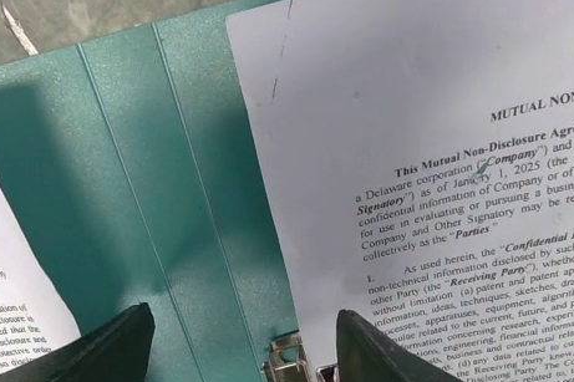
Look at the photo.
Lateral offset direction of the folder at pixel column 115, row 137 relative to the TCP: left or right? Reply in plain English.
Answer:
Pretty sure it's left.
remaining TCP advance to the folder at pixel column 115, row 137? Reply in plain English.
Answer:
Looks like 3.3 centimeters.
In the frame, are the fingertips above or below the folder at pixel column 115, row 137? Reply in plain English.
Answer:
The fingertips appear below the folder at pixel column 115, row 137 in the frame.
